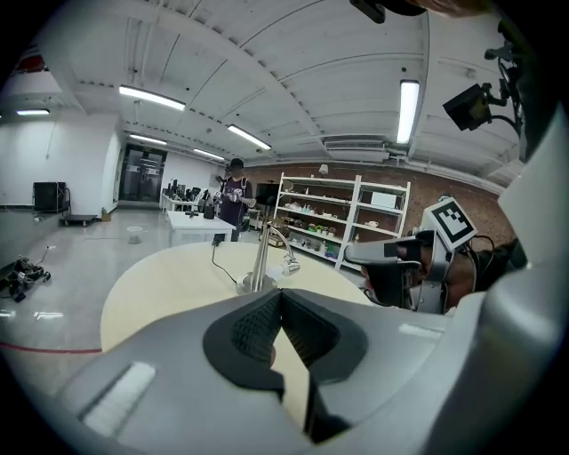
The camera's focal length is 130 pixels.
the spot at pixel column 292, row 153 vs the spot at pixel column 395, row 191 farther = spot at pixel column 292, row 153
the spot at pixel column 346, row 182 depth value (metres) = 2.65
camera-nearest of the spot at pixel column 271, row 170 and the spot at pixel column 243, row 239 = spot at pixel column 243, row 239
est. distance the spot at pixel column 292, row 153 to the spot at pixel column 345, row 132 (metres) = 2.28
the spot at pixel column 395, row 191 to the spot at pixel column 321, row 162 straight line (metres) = 2.18
